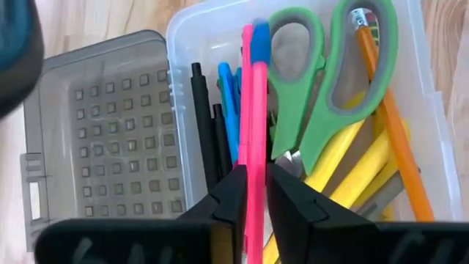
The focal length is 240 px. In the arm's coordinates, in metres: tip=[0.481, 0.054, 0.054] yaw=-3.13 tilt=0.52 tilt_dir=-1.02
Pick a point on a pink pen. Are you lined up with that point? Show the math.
Pink pen: at (256, 110)
Spot straight below the gripper: (258, 175)
Error right in the picture: about 0.002 m
Error up in the picture: about 0.028 m
Picture right, in the arm's axes = (cos(yaw), sin(yaw)) = (cos(-3.13), sin(-3.13)) = (-1.000, -0.012)
Picture up, in the arm's axes = (-sin(yaw), cos(yaw)) = (0.012, -1.000)
Move = error right * picture right + error up * picture up = 0.002 * (-1.000, -0.012) + 0.028 * (0.012, -1.000) = (-0.002, -0.028) m
New position = tip + move = (0.481, 0.054) + (-0.002, -0.028) = (0.479, 0.026) m
Distance to move = sqrt((-0.002)^2 + (-0.028)^2) = 0.028 m
Lined up (within 0.02 m)? 0.028 >= 0.02, so no
